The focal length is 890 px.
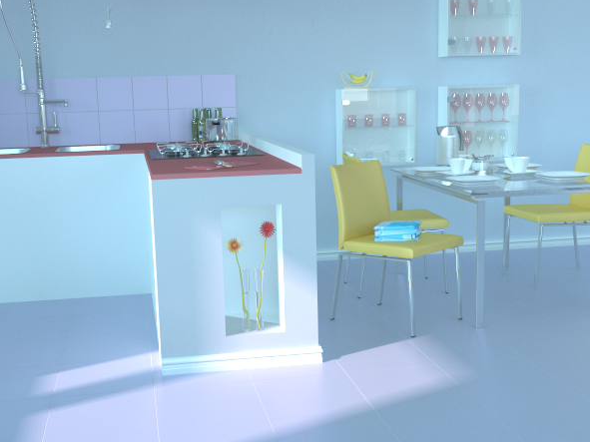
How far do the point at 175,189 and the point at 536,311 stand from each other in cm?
185

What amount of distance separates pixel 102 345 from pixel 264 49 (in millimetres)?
2194

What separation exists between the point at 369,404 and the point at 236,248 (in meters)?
0.79

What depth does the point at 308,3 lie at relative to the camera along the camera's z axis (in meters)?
5.16

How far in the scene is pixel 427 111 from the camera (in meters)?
5.39

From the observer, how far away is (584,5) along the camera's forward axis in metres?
5.47

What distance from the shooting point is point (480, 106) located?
208 inches

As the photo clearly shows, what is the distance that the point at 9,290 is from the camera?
14.7 feet

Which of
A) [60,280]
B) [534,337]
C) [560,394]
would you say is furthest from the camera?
[60,280]

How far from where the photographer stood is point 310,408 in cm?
291

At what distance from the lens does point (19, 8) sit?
16.0 ft

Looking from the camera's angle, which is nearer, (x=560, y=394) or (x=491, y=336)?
(x=560, y=394)

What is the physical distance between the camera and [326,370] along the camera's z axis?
10.8 ft

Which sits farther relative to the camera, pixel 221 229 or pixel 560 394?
pixel 221 229

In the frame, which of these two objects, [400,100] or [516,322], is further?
[400,100]

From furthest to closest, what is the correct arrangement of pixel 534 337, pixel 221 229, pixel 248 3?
1. pixel 248 3
2. pixel 534 337
3. pixel 221 229

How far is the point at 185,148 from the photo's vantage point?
4263 millimetres

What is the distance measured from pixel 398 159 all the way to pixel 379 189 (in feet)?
3.80

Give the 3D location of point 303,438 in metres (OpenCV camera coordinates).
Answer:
(0.03, 0.66, 2.66)

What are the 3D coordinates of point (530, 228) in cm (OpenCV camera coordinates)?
(149, 5, 562)

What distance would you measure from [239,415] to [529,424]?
920mm

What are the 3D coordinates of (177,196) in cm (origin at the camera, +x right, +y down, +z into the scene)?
(-43, -9, 321)

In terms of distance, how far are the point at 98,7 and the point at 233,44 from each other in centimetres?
77
